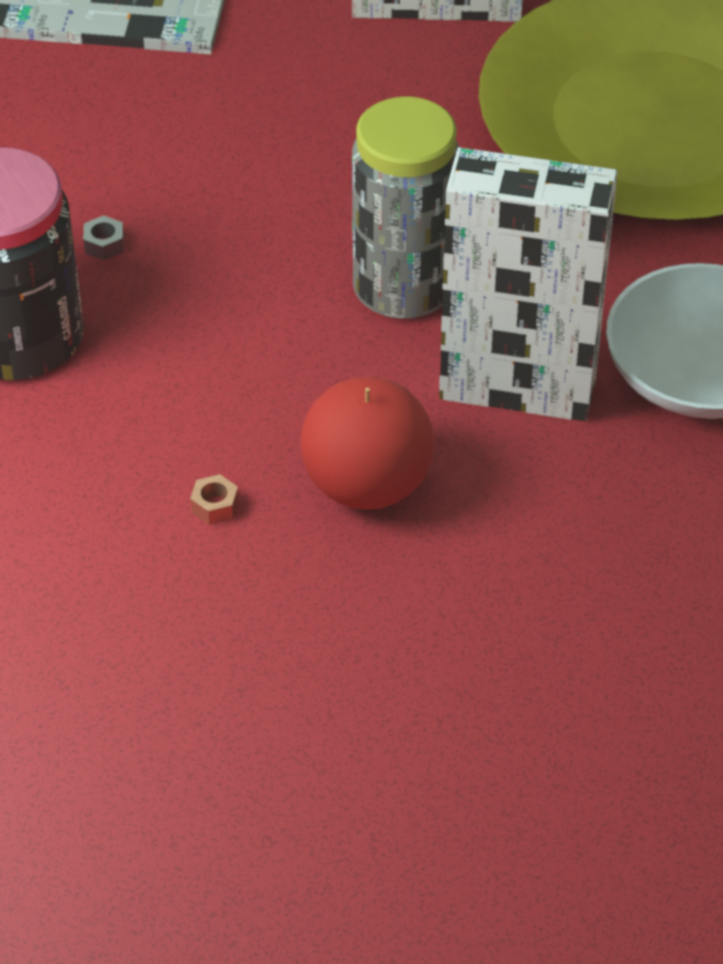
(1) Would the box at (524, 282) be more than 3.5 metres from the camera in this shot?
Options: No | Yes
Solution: No
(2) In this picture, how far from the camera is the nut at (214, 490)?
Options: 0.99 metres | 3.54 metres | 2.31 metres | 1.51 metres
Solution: 1.51 metres
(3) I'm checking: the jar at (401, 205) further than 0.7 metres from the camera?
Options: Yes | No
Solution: Yes
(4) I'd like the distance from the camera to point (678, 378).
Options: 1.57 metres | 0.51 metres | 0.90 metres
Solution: 1.57 metres
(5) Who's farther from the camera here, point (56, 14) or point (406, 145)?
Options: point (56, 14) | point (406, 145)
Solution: point (56, 14)
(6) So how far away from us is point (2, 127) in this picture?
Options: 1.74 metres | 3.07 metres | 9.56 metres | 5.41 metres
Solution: 1.74 metres
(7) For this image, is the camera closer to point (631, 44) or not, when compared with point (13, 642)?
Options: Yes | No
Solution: No
